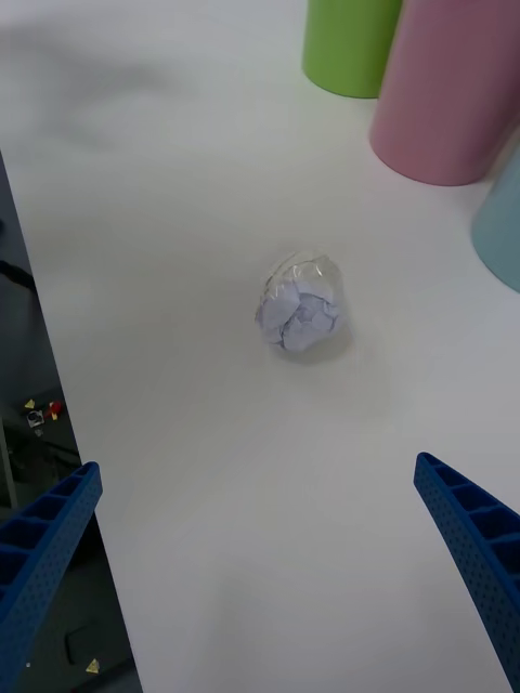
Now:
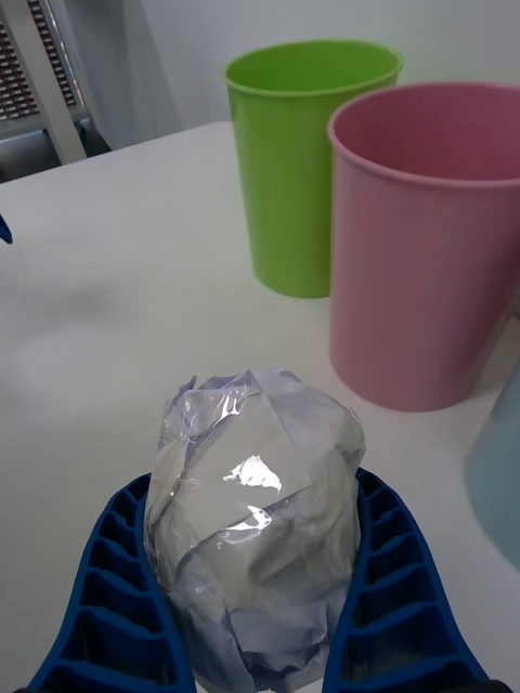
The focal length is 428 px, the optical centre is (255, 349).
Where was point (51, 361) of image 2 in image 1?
[117, 116]
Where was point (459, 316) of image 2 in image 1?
[501, 72]
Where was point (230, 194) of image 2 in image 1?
[275, 0]
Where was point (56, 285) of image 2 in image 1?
[110, 57]
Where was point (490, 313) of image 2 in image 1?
out of view
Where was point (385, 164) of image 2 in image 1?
out of view
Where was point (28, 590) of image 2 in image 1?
[128, 264]
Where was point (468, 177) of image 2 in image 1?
out of view
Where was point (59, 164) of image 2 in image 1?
out of view
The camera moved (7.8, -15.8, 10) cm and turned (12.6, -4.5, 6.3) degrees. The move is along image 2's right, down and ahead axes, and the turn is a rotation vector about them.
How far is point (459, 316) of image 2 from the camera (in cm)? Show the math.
Match in image 1: (501, 72)
Lens distortion: too large to triangulate
Estimated depth ~ 29.4 cm
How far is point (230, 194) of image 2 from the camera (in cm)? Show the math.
Match in image 1: (275, 0)
Lens distortion: too large to triangulate
Estimated depth ~ 68.7 cm
